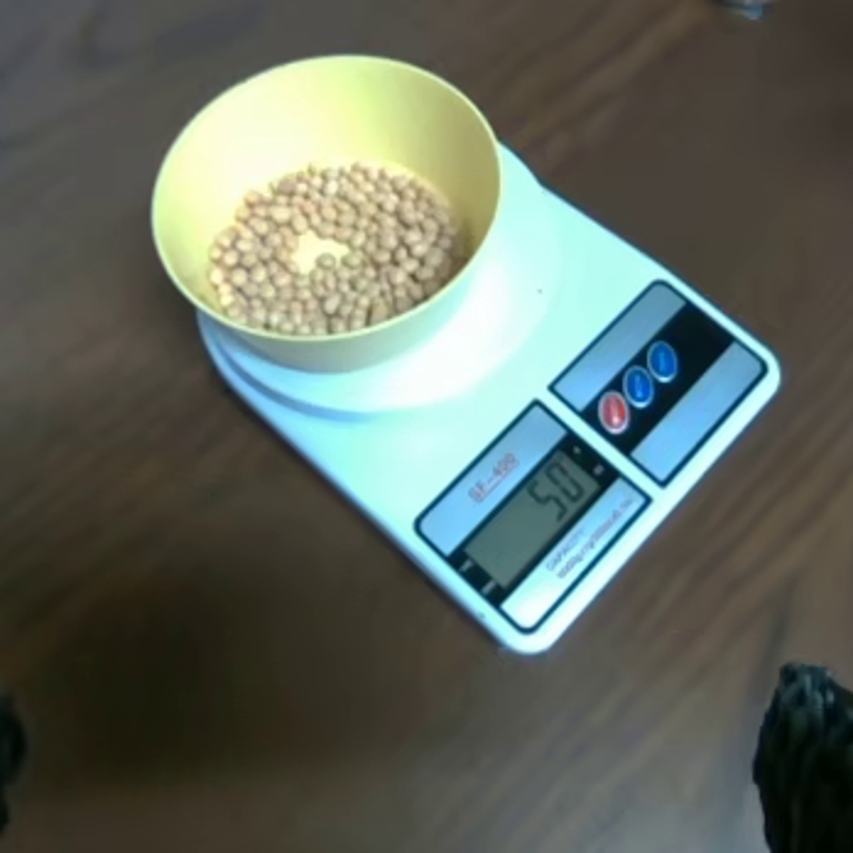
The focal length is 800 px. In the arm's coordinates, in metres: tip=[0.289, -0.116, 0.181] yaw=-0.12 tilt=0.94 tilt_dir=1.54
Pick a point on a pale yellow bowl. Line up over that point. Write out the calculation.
Pale yellow bowl: at (344, 109)
Where the gripper would land: (453, 806)
Offset right in the picture ≈ -0.034 m
Offset up in the picture ≈ 0.243 m
Picture right, in the arm's axes = (cos(yaw), sin(yaw)) = (cos(-0.12), sin(-0.12)) = (0.993, -0.120)
Picture up, in the arm's axes = (-sin(yaw), cos(yaw)) = (0.120, 0.993)
Move = offset right × picture right + offset up × picture up = -0.034 × (0.993, -0.120) + 0.243 × (0.120, 0.993) = (-0.005, 0.245) m
New position = tip + move = (0.289, -0.116) + (-0.005, 0.245) = (0.284, 0.129) m
Distance to move = √((-0.005)² + 0.245²) = 0.245 m
Lined up already (within 0.02 m)? 0.245 ≥ 0.02, so no
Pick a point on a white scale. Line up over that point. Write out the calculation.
White scale: at (518, 442)
Where the gripper would land: (453, 806)
Offset right in the picture ≈ 0.027 m
Offset up in the picture ≈ 0.119 m
Picture right, in the arm's axes = (cos(yaw), sin(yaw)) = (cos(-0.12), sin(-0.12)) = (0.993, -0.120)
Picture up, in the arm's axes = (-sin(yaw), cos(yaw)) = (0.120, 0.993)
Move = offset right × picture right + offset up × picture up = 0.027 × (0.993, -0.120) + 0.119 × (0.120, 0.993) = (0.041, 0.115) m
New position = tip + move = (0.289, -0.116) + (0.041, 0.115) = (0.330, -0.001) m
Distance to move = √(0.041² + 0.115²) = 0.122 m
Lined up already (within 0.02 m)? 0.122 ≥ 0.02, so no
